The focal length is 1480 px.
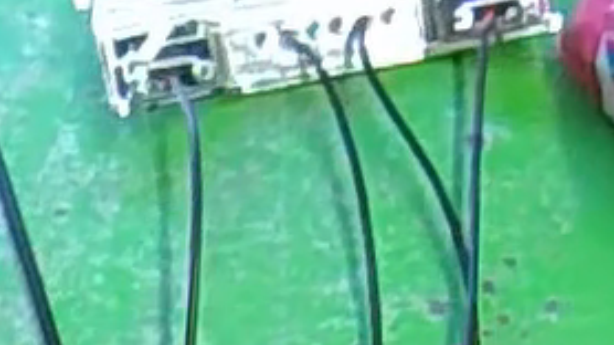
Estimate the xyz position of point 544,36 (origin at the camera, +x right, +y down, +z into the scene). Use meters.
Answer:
(0.050, -0.029, 0.311)

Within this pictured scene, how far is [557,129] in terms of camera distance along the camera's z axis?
1.012 ft

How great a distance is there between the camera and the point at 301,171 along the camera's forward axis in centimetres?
30.4

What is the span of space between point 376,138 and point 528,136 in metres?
0.032

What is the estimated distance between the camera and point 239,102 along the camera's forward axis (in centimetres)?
31.1

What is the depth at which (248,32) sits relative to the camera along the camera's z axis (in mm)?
313

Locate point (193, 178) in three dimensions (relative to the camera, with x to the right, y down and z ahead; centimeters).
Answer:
(-2.3, 0.1, 30.3)

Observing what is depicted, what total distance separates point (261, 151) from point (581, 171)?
0.066m

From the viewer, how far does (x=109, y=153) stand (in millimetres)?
308

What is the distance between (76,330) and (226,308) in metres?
0.029

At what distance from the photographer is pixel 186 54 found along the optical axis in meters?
0.305

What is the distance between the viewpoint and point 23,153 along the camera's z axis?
1.003 feet

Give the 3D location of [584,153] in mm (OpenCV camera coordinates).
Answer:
(58, -4, 305)

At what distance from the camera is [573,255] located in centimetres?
29.0

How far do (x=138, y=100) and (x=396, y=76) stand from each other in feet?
0.183

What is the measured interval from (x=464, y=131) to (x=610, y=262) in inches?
1.57

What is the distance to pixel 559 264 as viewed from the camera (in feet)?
0.947
